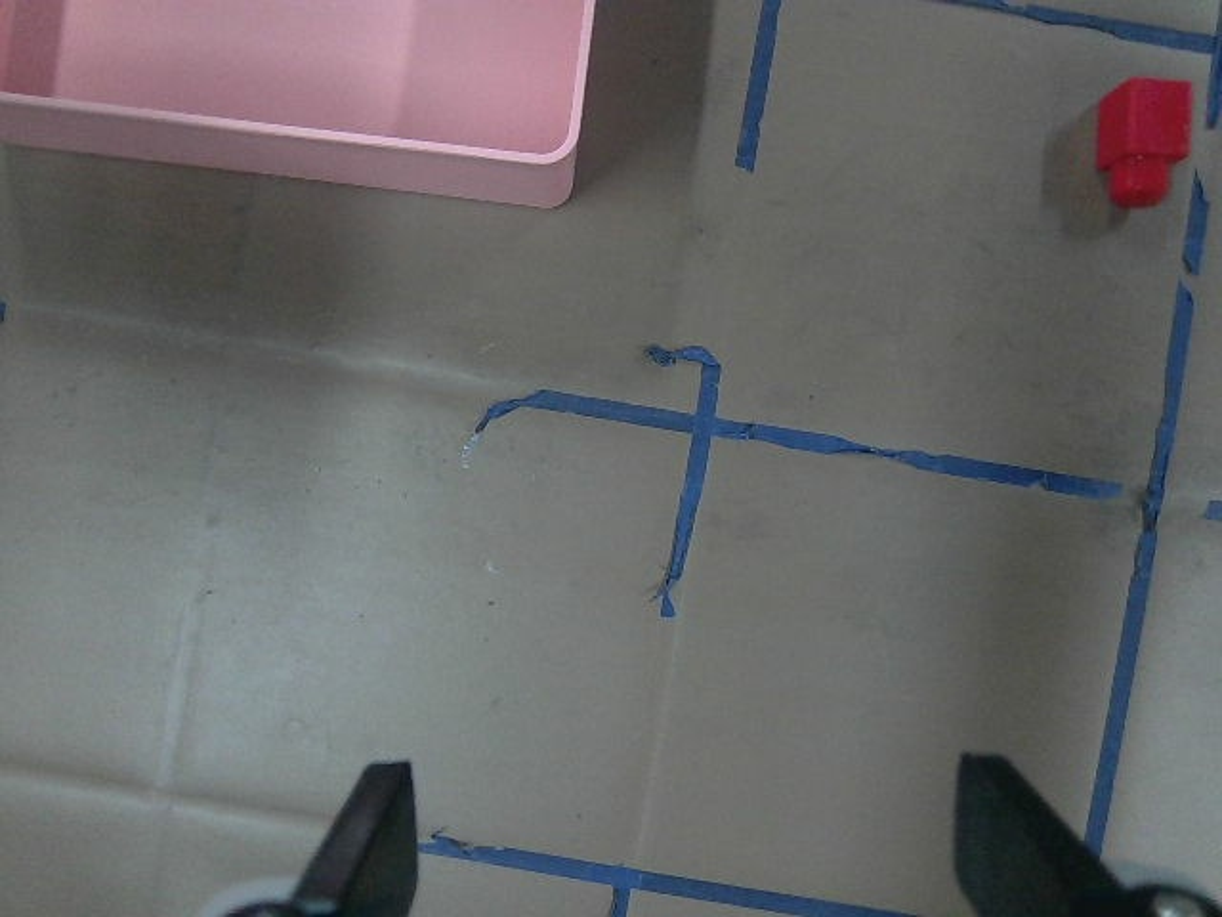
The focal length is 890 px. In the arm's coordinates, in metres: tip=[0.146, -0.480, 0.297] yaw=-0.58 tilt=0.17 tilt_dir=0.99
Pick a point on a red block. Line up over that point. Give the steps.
Red block: at (1142, 113)
Going straight down, the gripper lands at: (641, 604)
Error right in the image ≈ 0.248 m
Error up in the image ≈ 0.235 m
Image right, in the arm's axes = (cos(yaw), sin(yaw)) = (cos(-0.58), sin(-0.58)) = (0.836, -0.548)
Image up, in the arm's axes = (-sin(yaw), cos(yaw)) = (0.548, 0.836)
Move = error right × image right + error up × image up = 0.248 × (0.836, -0.548) + 0.235 × (0.548, 0.836) = (0.336, 0.061) m
New position = tip + move = (0.146, -0.480) + (0.336, 0.061) = (0.482, -0.419) m
Distance to move = √(0.336² + 0.061²) = 0.341 m
Lined up already (within 0.02 m)? 0.341 ≥ 0.02, so no
